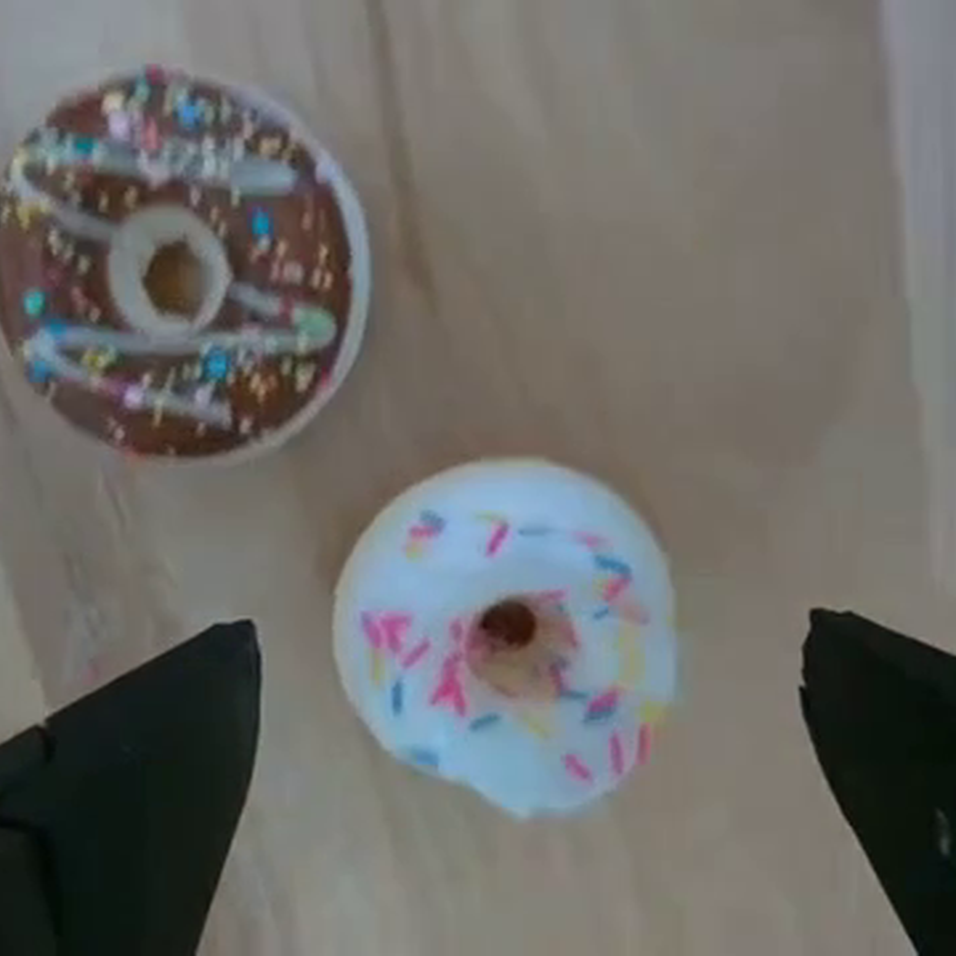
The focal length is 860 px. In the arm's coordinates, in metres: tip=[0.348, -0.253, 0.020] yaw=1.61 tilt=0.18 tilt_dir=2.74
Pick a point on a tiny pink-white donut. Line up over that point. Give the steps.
Tiny pink-white donut: pixel (505, 638)
Spot straight below the gripper: (514, 616)
Offset right in the image ~ -0.001 m
Offset up in the image ~ -0.003 m
Image right, in the arm's axes = (cos(yaw), sin(yaw)) = (cos(1.61), sin(1.61)) = (-0.039, 0.999)
Image up, in the arm's axes = (-sin(yaw), cos(yaw)) = (-0.999, -0.039)
Move = offset right * image right + offset up * image up = -0.001 * (-0.039, 0.999) + (-0.003) * (-0.999, -0.039) = (0.003, -0.001) m
Goal = tip + move = (0.348, -0.253) + (0.003, -0.001) = (0.351, -0.254) m
Distance to move = sqrt(0.003**2 + (-0.001)**2) = 0.003 m
Lined up to begin with (within 0.02 m)? 0.003 < 0.02, so yes
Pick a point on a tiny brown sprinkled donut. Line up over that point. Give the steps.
Tiny brown sprinkled donut: pixel (176, 266)
Spot straight below the gripper: (514, 616)
Offset right in the image ~ -0.042 m
Offset up in the image ~ 0.047 m
Image right, in the arm's axes = (cos(yaw), sin(yaw)) = (cos(1.61), sin(1.61)) = (-0.039, 0.999)
Image up, in the arm's axes = (-sin(yaw), cos(yaw)) = (-0.999, -0.039)
Move = offset right * image right + offset up * image up = -0.042 * (-0.039, 0.999) + 0.047 * (-0.999, -0.039) = (-0.045, -0.044) m
Goal = tip + move = (0.348, -0.253) + (-0.045, -0.044) = (0.303, -0.297) m
Distance to move = sqrt((-0.045)**2 + (-0.044)**2) = 0.063 m
Lined up to begin with (within 0.02 m)? 0.063 >= 0.02, so no
